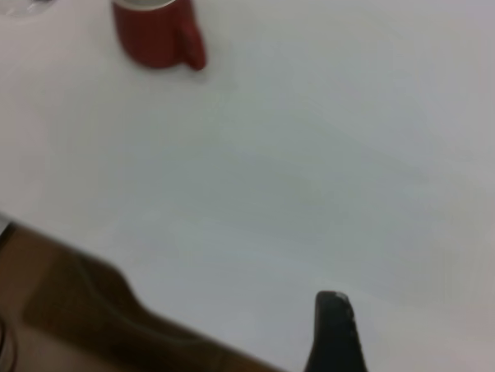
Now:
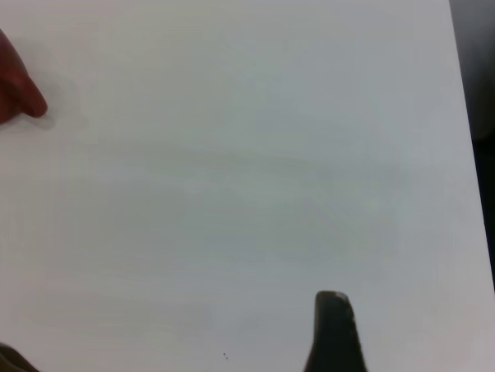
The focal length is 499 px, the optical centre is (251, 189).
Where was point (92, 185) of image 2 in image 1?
[228, 144]
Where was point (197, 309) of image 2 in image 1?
[296, 286]
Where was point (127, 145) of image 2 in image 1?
[267, 115]
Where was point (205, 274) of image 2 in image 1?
[311, 256]
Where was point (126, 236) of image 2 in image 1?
[246, 199]
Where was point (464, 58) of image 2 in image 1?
out of view
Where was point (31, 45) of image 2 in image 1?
[204, 2]
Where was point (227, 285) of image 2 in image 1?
[329, 273]
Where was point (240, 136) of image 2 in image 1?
[378, 132]
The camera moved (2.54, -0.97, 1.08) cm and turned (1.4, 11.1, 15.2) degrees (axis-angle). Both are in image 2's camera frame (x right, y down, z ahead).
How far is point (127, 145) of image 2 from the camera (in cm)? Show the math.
Same point in image 1: (267, 115)
Lens distortion: small
With the camera's turn undone = (267, 115) rotated by (-1.4, -11.1, -15.2) degrees = (152, 137)
Disparity in x = 152 − 127 = 25 px
Pixels from centre = 152 − 251 = -99 px
Depth = (focal length × move right − pixels from centre × move ahead) / disparity = (499 × 2.54 − (-99) × 1.08) / 25 = (1267.46 − (-106.92)) / 25 = 1374.38 / 25 = 55.0 cm
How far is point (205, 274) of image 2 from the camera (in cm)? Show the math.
Same point in image 1: (311, 256)
Lens distortion: small
With the camera's turn undone = (311, 256) rotated by (-1.4, -11.1, -15.2) degrees = (232, 262)
Disparity in x = 232 − 205 = 27 px
Pixels from centre = 232 − 251 = -19 px
Depth = (focal length × move right − pixels from centre × move ahead) / disparity = (499 × 2.54 − (-19) × 1.08) / 27 = (1267.46 − (-20.52)) / 27 = 1287.98 / 27 = 47.7 cm
